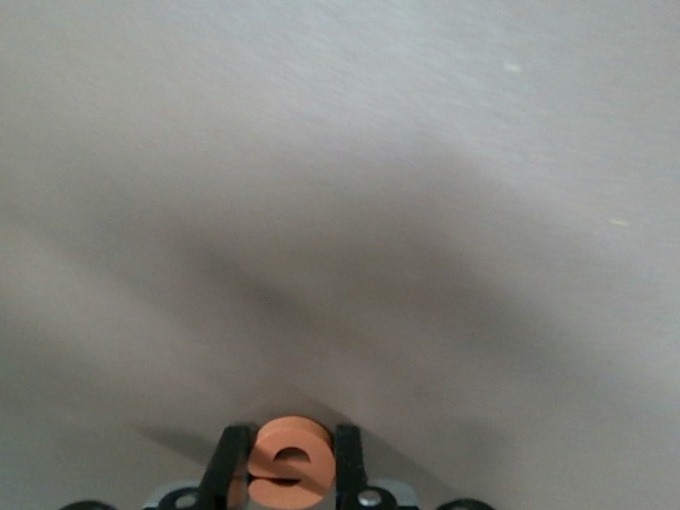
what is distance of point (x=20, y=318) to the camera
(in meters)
0.160

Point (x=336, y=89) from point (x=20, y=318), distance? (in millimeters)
117

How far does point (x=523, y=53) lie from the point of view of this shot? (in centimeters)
13.5

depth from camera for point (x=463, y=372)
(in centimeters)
15.4

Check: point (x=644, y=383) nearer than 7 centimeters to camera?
no

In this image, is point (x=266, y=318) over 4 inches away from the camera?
yes

